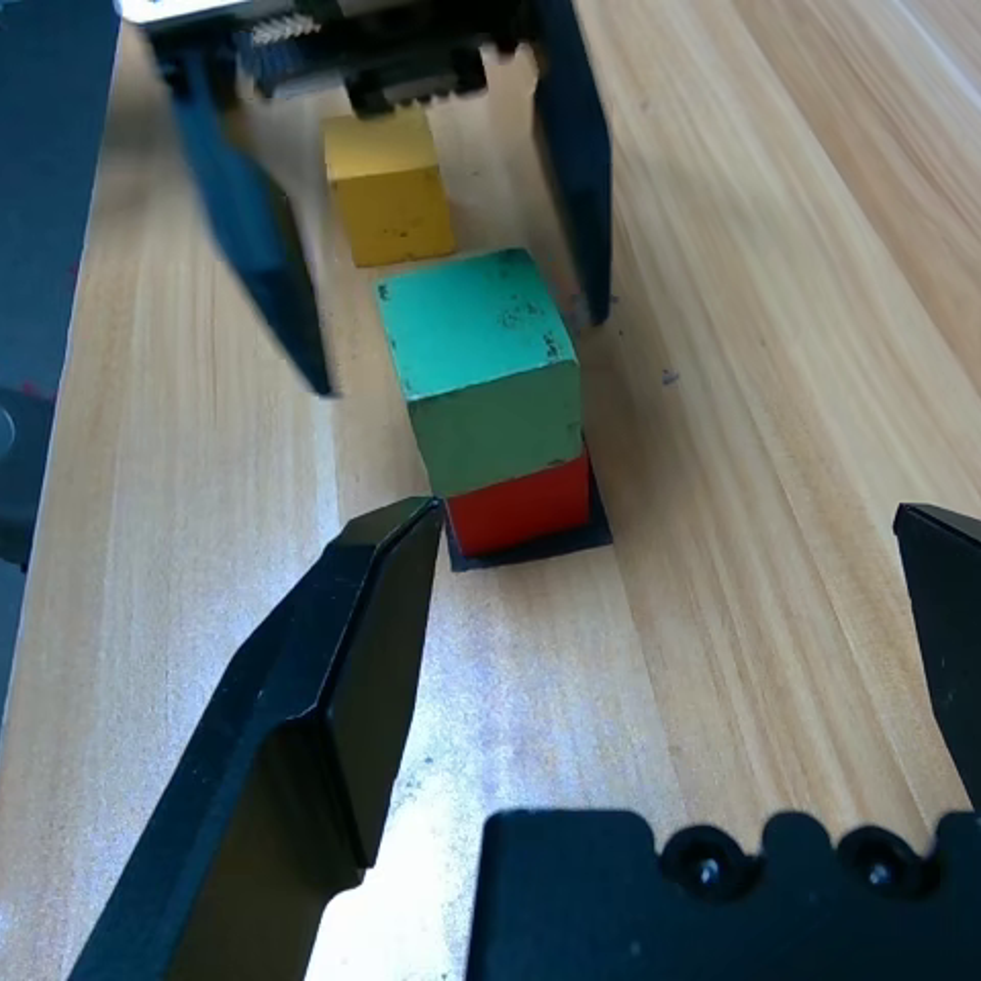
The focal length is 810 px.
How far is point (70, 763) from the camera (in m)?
0.199
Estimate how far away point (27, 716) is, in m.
0.204
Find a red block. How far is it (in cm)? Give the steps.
Location: (546, 501)
Edge pixels: (454, 533), (587, 486)
Size in pixels = √((587 − 454)² + (533 − 486)²) = 141 px
Physical size ≈ 3.9 cm
Distance from the camera = focal length × physical size / size in pixels = 810 × 3.9 / 141 = 22.4 cm
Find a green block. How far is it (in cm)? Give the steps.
Location: (483, 356)
Edge pixels: (456, 261), (518, 475)
Size in pixels = √((518 − 456)² + (475 − 261)²) = 223 px
Physical size ≈ 5.3 cm
Distance from the camera = focal length × physical size / size in pixels = 810 × 5.3 / 223 = 19.3 cm
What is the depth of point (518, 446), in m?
0.194
